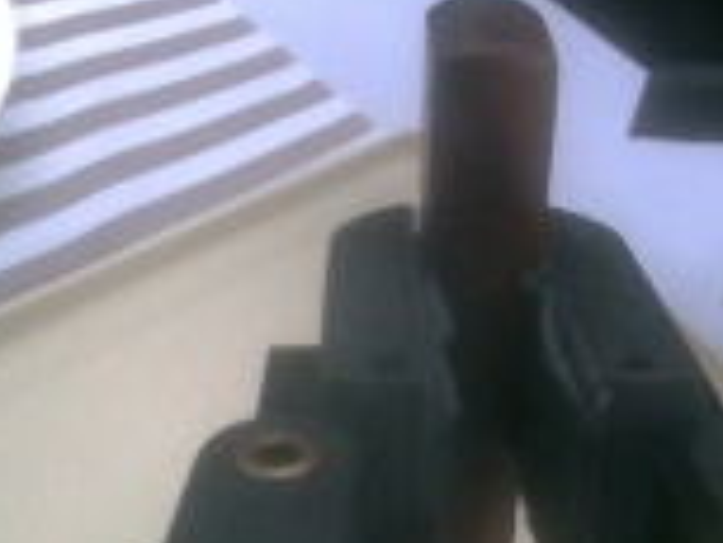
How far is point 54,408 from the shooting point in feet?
0.864

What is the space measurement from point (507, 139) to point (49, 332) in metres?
0.216

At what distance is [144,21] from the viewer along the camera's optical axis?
405mm

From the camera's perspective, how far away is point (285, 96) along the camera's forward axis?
41.0 cm

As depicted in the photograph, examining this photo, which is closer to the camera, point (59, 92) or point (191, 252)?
point (191, 252)

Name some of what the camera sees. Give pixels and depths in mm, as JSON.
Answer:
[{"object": "dark wooden handle", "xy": [489, 139], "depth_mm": 87}]

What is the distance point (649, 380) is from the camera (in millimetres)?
75

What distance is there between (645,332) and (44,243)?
0.826ft

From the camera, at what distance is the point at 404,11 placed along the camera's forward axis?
50.6 cm

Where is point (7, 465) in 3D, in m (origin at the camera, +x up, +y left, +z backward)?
(-0.046, 0.085, -0.248)

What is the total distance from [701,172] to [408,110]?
6.56 inches

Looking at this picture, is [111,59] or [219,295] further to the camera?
[111,59]

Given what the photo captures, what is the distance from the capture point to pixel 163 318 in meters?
0.298

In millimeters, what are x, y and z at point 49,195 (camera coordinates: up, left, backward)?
(24, 97, -319)

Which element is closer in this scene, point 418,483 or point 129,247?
point 418,483

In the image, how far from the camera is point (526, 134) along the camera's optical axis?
0.087 m

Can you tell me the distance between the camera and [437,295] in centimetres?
9.0

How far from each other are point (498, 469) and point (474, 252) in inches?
0.83
